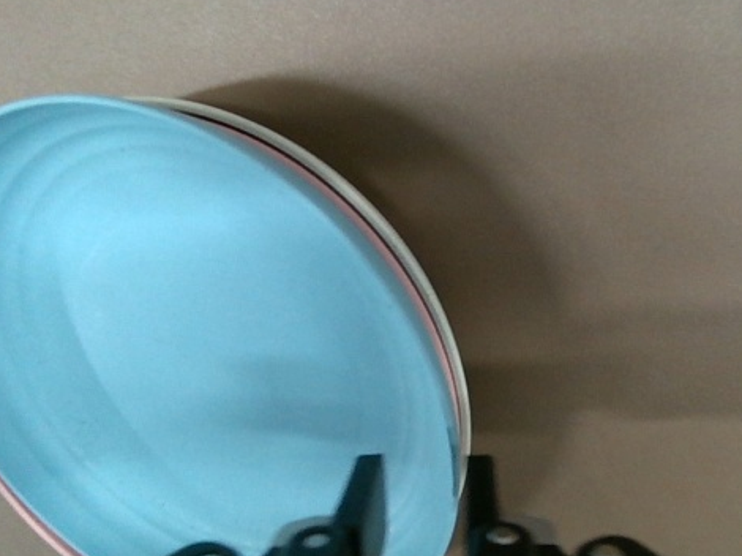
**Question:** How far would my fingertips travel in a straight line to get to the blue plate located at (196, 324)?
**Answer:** About 3.6 inches.

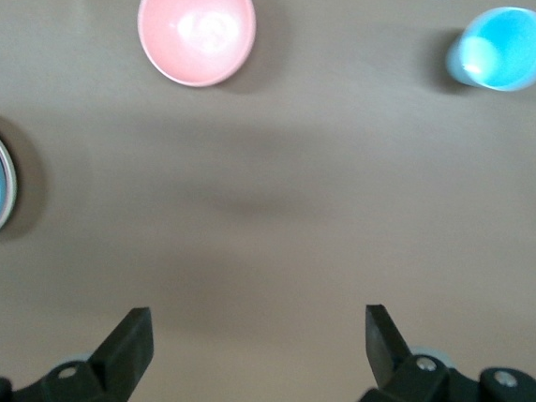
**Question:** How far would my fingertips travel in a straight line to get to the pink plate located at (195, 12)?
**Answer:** About 15.8 inches.

